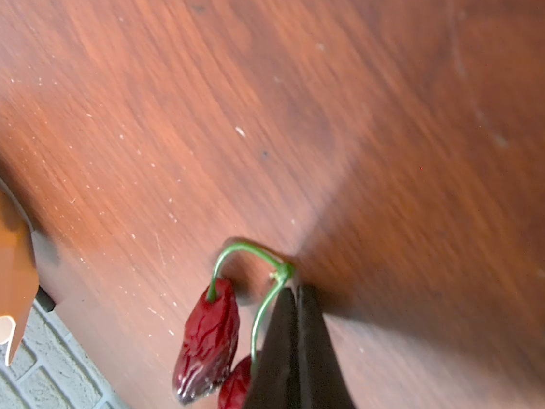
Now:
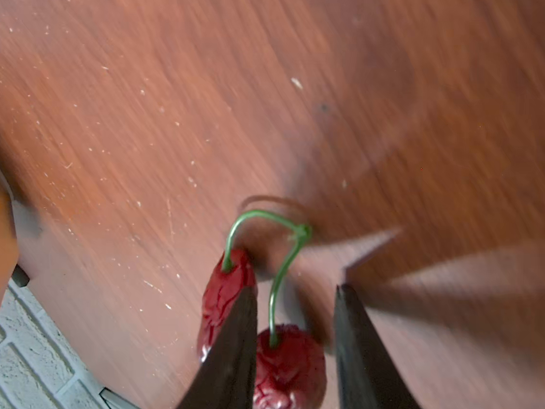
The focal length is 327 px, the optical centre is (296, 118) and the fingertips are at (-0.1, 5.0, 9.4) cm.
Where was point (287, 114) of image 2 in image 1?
[237, 159]
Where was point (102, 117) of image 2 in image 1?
[93, 158]
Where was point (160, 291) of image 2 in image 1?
[162, 318]
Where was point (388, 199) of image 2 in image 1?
[331, 238]
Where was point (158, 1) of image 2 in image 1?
[122, 59]
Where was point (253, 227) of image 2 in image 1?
[237, 260]
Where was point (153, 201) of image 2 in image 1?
[144, 234]
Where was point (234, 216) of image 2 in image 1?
[214, 249]
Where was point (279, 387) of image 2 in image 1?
out of view
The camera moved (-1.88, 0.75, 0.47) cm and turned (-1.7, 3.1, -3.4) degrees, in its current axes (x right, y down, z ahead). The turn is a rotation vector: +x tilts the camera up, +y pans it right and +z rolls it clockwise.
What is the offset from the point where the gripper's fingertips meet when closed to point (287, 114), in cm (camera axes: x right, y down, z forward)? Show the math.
Same point in image 1: (237, 159)
Lens distortion: small
Without the rotation = (237, 159) rotated by (1.7, -3.1, 3.4) degrees = (217, 145)
Shift in x = 217 - 287 = -70 px
Pixels from centre = 217 - 296 = -79 px
Depth = (focal length · move right - pixels from centre · move ahead) / shift = (327 · (-1.88) - (-79) · 0.47) / (-70) = (-614.76 - (-37.13)) / (-70) = -577.63 / (-70) = 8.3 cm
Right of the camera = (x - centre x) · depth / focal length = (287 - 296) · 8.3 / 327 = -0.2 cm
Down from the camera = (y - centre y) · depth / focal length = (114 - 118) · 8.3 / 327 = -0.1 cm
From the fingertips = (right, down, depth) - fingertips = (-0.2, -0.1, 8.3) - (-0.1, 5.0, 9.4) = (-0.1, -5.1, -1.1) cm
Would closing now pinch that exact spot? no
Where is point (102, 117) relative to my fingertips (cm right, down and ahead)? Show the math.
Same point in image 1: (93, 158)
Lens distortion: small
Without the rotation = (93, 158) rotated by (1.7, -3.1, 3.4) degrees = (66, 136)
Shift in x = 66 - 102 = -36 px
Pixels from centre = 66 - 296 = -230 px
Depth = (focal length · move right - pixels from centre · move ahead) / shift = (327 · (-1.88) - (-230) · 0.47) / (-36) = (-614.76 - (-108.1)) / (-36) = -506.66 / (-36) = 14.1 cm
Right of the camera = (x - centre x) · depth / focal length = (102 - 296) · 14.1 / 327 = -8.4 cm
Down from the camera = (y - centre y) · depth / focal length = (117 - 118) · 14.1 / 327 = 0.0 cm
From the fingertips = (right, down, depth) - fingertips = (-8.4, 0.0, 14.1) - (-0.1, 5.0, 9.4) = (-8.3, -5.0, 4.7) cm
Would closing now pinch that exact spot? no
